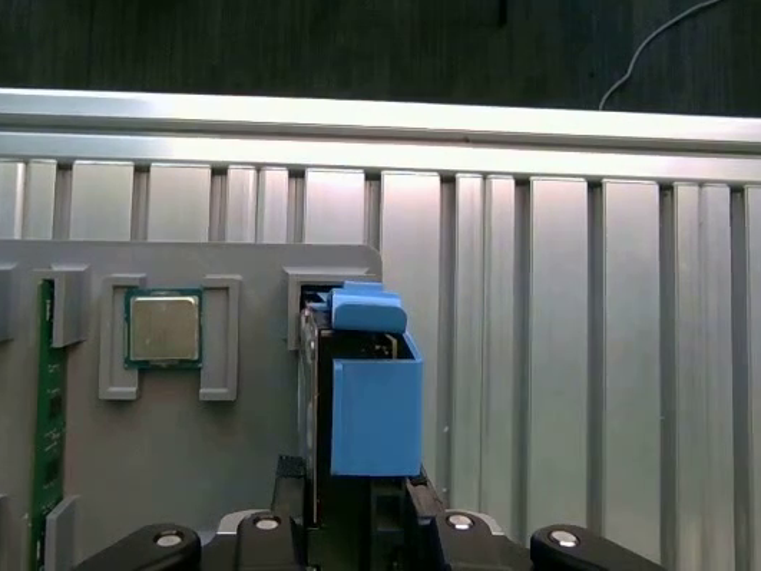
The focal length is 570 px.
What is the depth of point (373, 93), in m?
1.121
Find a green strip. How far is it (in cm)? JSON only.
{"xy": [52, 363], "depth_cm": 25.8}
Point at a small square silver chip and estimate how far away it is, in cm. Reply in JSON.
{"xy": [164, 320], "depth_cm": 26.5}
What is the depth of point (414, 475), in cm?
12.8
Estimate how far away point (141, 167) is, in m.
0.291
